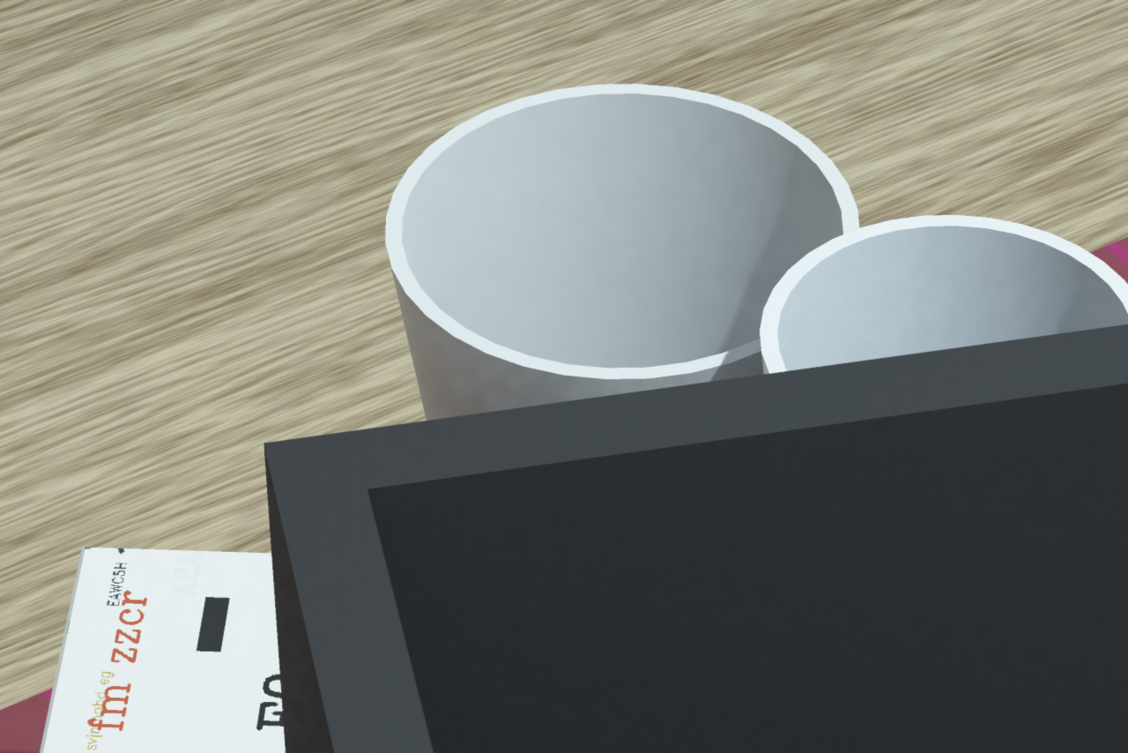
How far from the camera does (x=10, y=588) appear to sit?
6.382 ft

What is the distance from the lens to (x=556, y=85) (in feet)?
7.235

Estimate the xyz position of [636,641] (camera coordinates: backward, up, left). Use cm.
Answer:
(-71.1, -4.0, -1.1)

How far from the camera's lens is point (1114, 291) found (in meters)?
0.808

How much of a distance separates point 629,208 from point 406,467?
22.1 cm

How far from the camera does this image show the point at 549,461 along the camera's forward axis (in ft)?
2.247

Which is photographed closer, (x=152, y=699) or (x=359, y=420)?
(x=152, y=699)

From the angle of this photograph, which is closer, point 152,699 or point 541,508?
point 541,508

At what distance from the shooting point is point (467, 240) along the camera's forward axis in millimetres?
886

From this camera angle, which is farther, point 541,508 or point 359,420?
point 359,420

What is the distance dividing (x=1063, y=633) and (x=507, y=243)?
0.652 feet

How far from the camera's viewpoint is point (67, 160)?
2.166 metres

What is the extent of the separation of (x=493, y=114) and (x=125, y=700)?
0.148 metres

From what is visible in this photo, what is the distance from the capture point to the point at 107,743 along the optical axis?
2.579 ft

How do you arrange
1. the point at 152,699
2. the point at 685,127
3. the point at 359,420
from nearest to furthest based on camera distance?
the point at 152,699, the point at 685,127, the point at 359,420

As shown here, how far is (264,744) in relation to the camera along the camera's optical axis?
785mm

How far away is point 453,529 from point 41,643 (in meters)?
1.249

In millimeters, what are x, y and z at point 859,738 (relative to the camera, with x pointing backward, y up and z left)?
(-734, -56, -46)

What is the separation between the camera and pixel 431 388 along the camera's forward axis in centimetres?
85.4

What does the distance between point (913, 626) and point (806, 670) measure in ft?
0.058

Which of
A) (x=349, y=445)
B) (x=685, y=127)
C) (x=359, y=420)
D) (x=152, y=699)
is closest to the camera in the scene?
(x=349, y=445)

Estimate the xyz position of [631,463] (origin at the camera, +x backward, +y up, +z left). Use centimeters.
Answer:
(-68.8, -1.3, -1.0)

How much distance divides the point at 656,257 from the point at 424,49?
4.378ft
